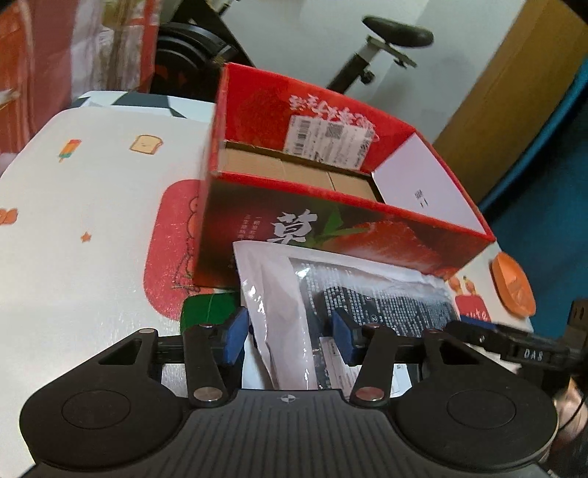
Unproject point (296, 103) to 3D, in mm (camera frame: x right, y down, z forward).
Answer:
(9, -188, 325)

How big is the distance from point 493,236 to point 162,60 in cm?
96.4

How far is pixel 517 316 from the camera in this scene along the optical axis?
1.335 ft

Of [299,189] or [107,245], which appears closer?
[299,189]

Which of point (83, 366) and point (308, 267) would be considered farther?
point (308, 267)

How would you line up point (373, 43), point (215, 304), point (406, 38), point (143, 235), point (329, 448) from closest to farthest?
point (329, 448)
point (215, 304)
point (143, 235)
point (406, 38)
point (373, 43)

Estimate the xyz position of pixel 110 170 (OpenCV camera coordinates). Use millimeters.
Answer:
(-219, -94, 272)

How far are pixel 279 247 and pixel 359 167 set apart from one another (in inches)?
11.45

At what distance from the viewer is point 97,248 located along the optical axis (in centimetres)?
21.5

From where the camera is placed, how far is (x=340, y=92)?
83.5 cm

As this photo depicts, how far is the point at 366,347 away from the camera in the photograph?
0.311 feet

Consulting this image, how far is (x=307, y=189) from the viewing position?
0.161m

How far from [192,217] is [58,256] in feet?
0.491

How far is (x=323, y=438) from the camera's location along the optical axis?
4.4 cm

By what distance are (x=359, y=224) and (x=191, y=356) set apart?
14.9 centimetres

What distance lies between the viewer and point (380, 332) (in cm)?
9.3

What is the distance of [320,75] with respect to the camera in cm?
102.2

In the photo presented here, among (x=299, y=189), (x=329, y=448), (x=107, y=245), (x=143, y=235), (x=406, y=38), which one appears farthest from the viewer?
(x=406, y=38)

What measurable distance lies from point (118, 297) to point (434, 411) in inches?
9.23

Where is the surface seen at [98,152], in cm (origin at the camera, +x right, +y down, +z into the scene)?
(-25.2, -12.6, 28.2)

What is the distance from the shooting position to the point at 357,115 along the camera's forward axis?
1.147 ft

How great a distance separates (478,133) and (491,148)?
95mm

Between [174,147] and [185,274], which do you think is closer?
[185,274]
